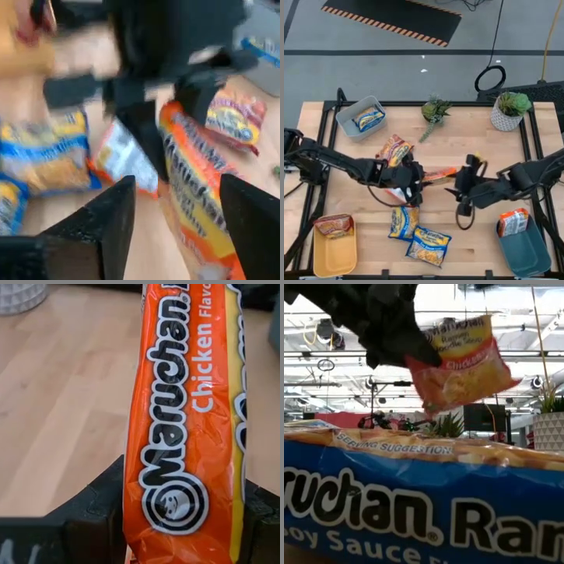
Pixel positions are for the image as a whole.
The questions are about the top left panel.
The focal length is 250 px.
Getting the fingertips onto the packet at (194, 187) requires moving 0.6 in right, 1.0 in down and 1.6 in forward.
